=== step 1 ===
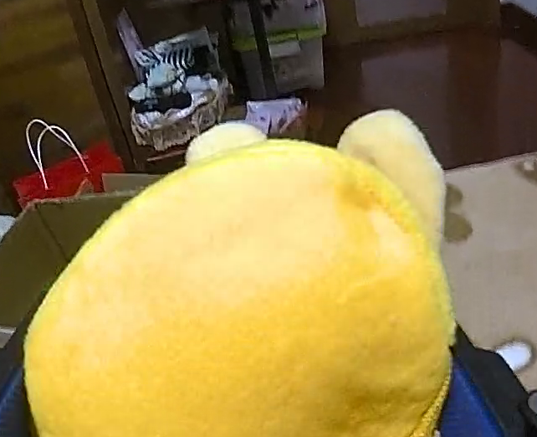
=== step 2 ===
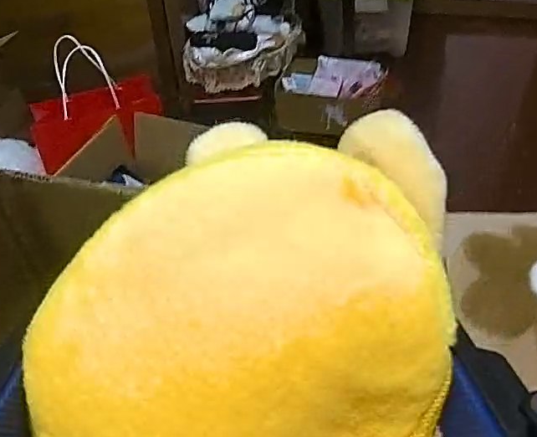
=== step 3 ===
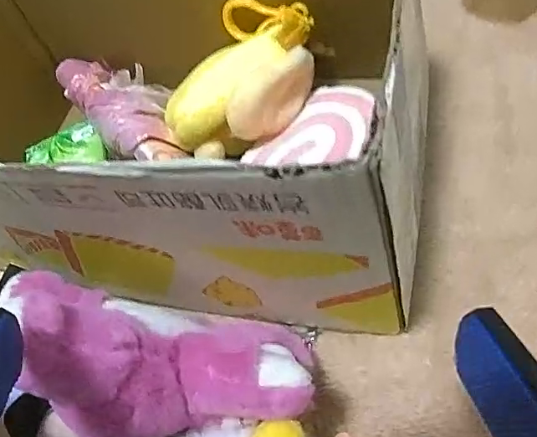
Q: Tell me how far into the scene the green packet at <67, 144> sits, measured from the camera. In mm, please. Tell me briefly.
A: Roughly 265 mm.
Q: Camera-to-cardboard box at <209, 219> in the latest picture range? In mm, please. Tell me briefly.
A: It's roughly 143 mm from the lens.
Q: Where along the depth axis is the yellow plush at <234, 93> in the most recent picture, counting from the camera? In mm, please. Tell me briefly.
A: 183 mm from the camera.
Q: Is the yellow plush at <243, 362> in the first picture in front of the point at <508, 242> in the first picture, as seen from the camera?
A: Yes
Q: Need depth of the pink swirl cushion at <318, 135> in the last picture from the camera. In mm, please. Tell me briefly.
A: Approximately 186 mm.
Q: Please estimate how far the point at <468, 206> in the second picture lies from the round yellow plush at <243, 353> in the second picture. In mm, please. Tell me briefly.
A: It's about 1040 mm.
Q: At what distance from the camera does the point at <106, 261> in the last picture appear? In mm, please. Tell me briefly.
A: It's about 199 mm away.
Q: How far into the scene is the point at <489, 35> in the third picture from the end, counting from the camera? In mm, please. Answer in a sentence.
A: The point at <489, 35> in the third picture from the end sits about 1953 mm away.
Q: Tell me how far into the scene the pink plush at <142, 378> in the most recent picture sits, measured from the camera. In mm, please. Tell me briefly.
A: Roughly 137 mm.
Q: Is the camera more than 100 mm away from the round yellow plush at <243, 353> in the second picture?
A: No
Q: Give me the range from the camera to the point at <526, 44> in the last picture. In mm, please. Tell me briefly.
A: Depth: 248 mm.
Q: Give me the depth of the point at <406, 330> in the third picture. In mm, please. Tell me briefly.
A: Looks like 197 mm.
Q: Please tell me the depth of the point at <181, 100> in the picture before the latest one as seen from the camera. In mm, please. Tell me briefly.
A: The depth is 1240 mm.
